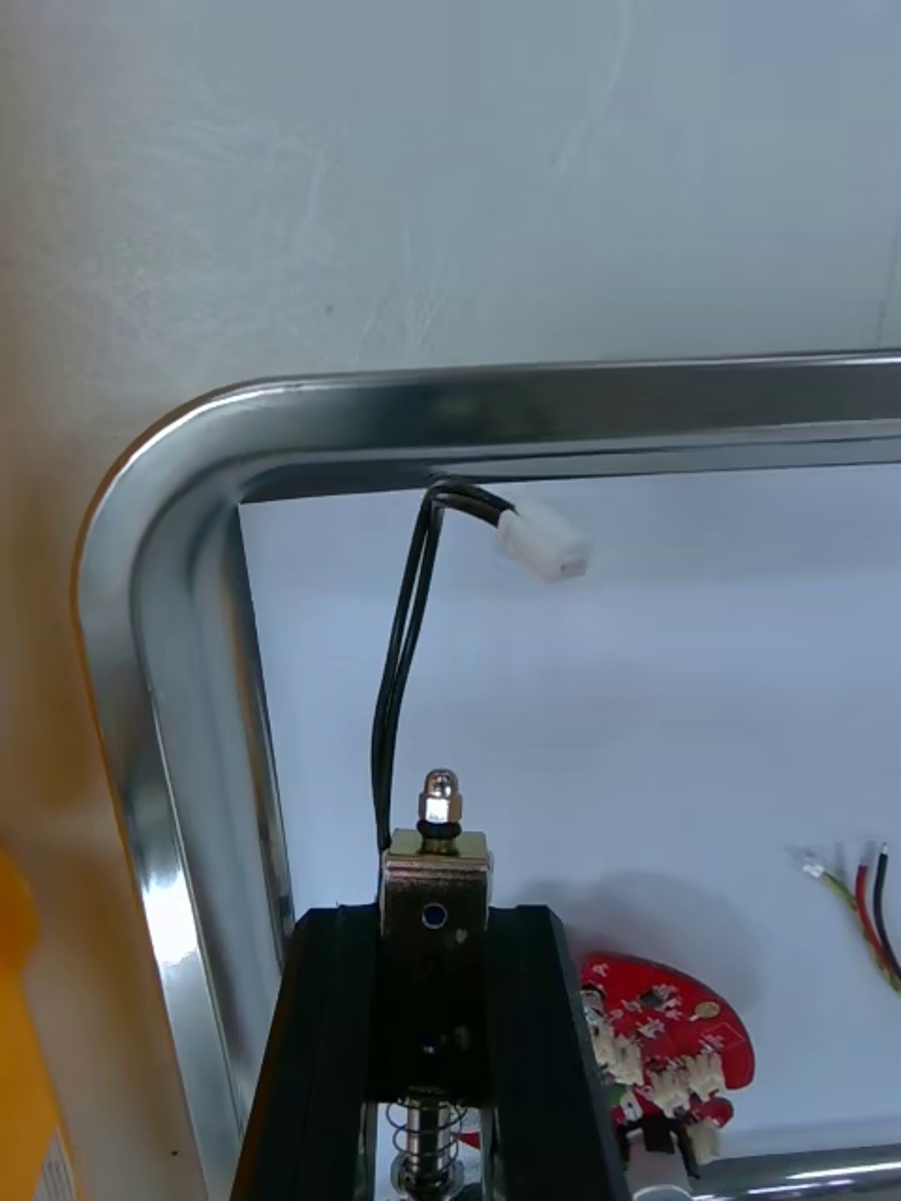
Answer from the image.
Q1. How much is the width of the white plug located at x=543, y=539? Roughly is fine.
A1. About 12 millimetres

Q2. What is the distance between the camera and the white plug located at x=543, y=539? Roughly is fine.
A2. About 150 millimetres

